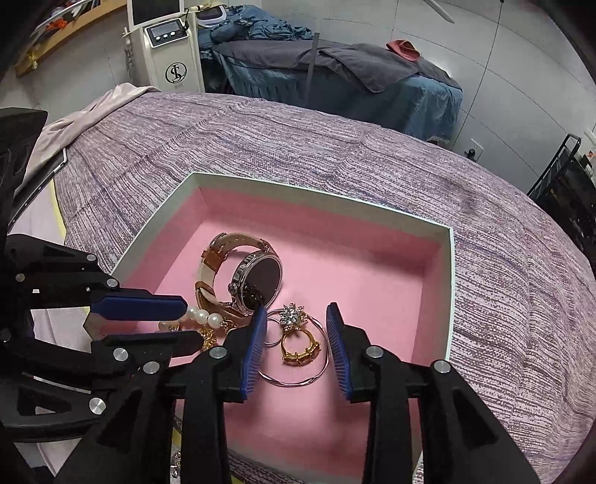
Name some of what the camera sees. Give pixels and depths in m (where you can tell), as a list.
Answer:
- gold ring [300,348]
- striped purple woven cover [261,130]: 0.280 m
- square box [449,298]: 0.096 m

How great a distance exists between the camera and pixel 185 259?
17.5 centimetres

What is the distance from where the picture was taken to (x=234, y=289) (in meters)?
0.122

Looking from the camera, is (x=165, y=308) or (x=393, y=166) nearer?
(x=165, y=308)

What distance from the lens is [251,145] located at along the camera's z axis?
262 mm

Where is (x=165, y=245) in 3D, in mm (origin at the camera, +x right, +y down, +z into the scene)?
(-105, -5, 159)

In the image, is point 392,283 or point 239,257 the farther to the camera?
point 239,257

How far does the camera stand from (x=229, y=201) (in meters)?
0.177

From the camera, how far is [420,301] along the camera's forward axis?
14.2 cm

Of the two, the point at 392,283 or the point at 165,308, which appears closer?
the point at 165,308

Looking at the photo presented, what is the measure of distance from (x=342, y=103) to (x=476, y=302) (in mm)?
716

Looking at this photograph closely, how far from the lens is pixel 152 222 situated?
14.0cm

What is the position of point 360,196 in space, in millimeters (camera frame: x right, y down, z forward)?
(57, -50, 201)

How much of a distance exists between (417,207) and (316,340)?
15.0 centimetres

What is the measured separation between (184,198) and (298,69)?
0.817m

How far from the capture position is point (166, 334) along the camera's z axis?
91 millimetres

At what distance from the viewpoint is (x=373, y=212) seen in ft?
0.444

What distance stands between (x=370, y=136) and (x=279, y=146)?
12.3 cm
